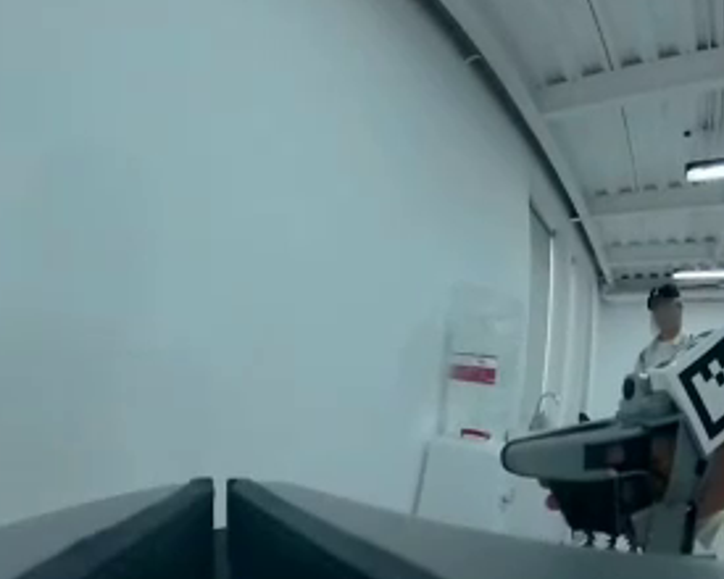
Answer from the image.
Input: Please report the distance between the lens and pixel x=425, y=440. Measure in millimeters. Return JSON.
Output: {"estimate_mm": 1524}
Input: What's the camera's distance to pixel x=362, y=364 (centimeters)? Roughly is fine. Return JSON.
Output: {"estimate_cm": 120}
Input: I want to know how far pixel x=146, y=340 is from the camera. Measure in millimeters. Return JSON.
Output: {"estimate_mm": 662}
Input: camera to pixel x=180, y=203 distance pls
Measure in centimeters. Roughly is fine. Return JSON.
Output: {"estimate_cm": 73}
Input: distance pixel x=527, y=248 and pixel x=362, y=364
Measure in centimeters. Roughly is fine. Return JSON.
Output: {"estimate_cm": 193}
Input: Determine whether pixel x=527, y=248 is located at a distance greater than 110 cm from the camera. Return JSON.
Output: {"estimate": true}
